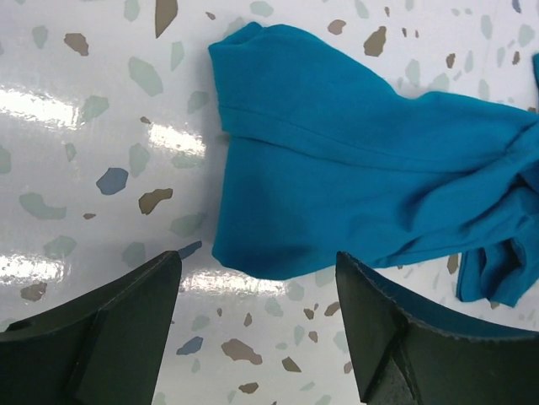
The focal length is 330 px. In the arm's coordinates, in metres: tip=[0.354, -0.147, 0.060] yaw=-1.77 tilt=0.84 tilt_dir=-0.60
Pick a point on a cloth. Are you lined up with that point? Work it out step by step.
Cloth: at (341, 164)
Spot straight below the gripper: (231, 243)
Error right in the picture ≈ 0.070 m
Error up in the picture ≈ 0.045 m
Picture right, in the arm's axes = (cos(yaw), sin(yaw)) = (cos(-1.77), sin(-1.77)) = (-0.198, -0.980)
Picture up, in the arm's axes = (-sin(yaw), cos(yaw)) = (0.980, -0.198)
Move = error right × picture right + error up × picture up = 0.070 × (-0.198, -0.980) + 0.045 × (0.980, -0.198) = (0.030, -0.078) m
Goal = tip + move = (0.354, -0.147) + (0.030, -0.078) = (0.384, -0.225) m
Distance to move = √(0.030² + (-0.078)²) = 0.084 m
Lined up (within 0.02 m)? 0.084 ≥ 0.02, so no
